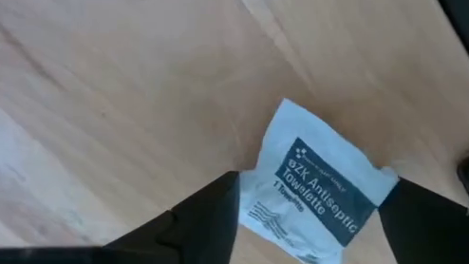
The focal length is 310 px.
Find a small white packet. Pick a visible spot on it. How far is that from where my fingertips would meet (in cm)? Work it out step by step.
Where the fingertips would meet: at (307, 181), depth ≈ 11.0 cm
Small white packet: at (315, 189), depth ≈ 9.5 cm
Ahead = object depth - fingertip depth = 9.5 - 11.0 = -1.5 cm
Right of the fingertips ≈ 0.1 cm
Down from the fingertips ≈ 0.0 cm
Total distance = √(ahead² + right² + down²) = √((-1.5)² + 0.1² + 0.0²) = 1.5 cm
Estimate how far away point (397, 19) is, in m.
0.08
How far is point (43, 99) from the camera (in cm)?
10.1
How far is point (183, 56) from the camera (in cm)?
9.1
